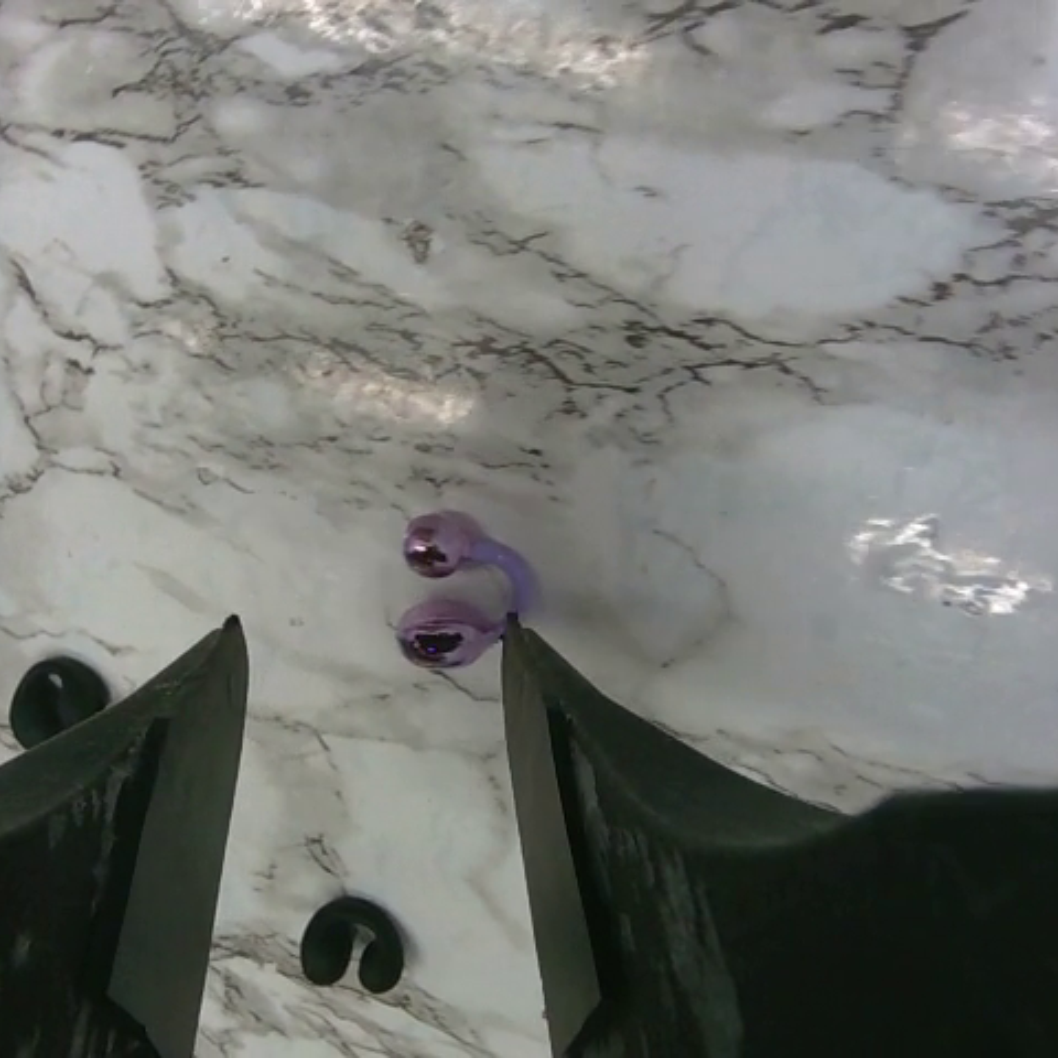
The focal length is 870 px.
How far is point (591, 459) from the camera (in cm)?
15.7
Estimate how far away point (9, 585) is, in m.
0.224
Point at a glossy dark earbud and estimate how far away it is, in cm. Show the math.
Pixel: (349, 920)
Edge pixels: (304, 935), (404, 951)
Span in pixels = sqrt((404 - 304)**2 + (951 - 935)**2) = 101 px
True span ~ 2.6 cm
Distance from the camera = focal length * true span / span in pixels = 870 * 2.6 / 101 = 22.4 cm
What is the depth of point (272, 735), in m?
0.211
